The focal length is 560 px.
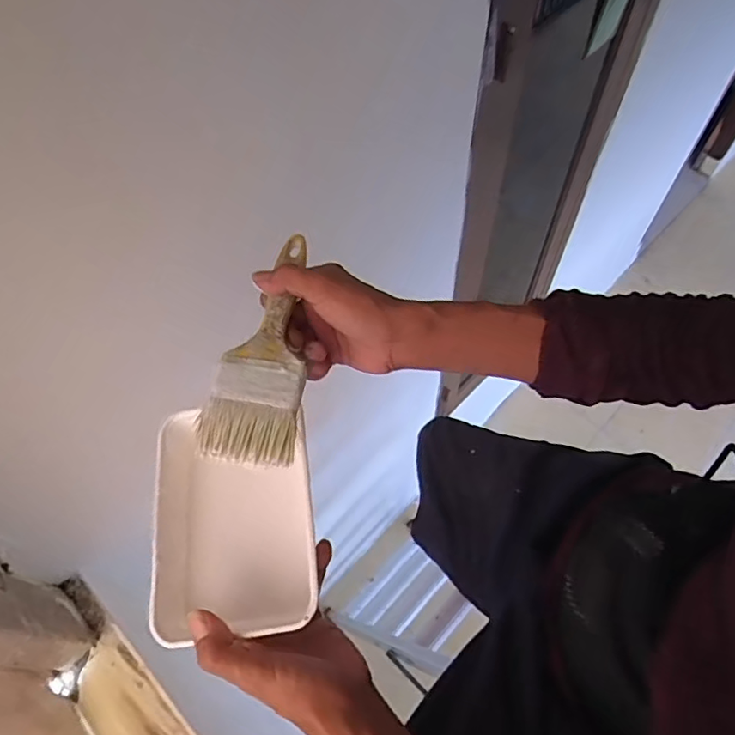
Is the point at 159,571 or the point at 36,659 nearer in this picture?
the point at 159,571

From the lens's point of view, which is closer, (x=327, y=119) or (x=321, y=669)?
(x=321, y=669)

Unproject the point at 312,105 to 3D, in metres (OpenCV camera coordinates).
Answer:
(-0.094, -0.450, 0.956)

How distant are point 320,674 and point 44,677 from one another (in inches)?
21.61

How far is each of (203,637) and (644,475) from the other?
47.7 cm

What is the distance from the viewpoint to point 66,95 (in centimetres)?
60.0

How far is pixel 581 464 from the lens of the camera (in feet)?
2.176

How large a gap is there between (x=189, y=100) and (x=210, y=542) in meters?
0.713

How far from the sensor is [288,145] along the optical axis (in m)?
1.020

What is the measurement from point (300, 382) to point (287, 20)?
73.7 cm

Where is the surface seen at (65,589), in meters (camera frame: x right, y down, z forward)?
(-0.434, 0.319, 0.800)

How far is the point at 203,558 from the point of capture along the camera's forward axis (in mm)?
405

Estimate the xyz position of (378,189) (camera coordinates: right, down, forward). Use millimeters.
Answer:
(22, -358, 1119)

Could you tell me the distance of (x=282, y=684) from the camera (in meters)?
0.349

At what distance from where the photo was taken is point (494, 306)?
0.422 metres

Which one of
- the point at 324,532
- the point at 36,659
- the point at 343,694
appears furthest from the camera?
the point at 324,532

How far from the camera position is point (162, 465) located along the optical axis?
1.395 feet

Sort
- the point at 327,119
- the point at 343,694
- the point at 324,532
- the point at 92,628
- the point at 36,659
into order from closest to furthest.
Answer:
the point at 343,694 < the point at 36,659 < the point at 92,628 < the point at 327,119 < the point at 324,532

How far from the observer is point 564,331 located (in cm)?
41.9

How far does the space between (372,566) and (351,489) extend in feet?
1.178

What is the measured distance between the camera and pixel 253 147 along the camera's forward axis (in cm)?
101.2

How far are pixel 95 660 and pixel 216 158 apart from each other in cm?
81.2

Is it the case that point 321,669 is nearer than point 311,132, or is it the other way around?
point 321,669
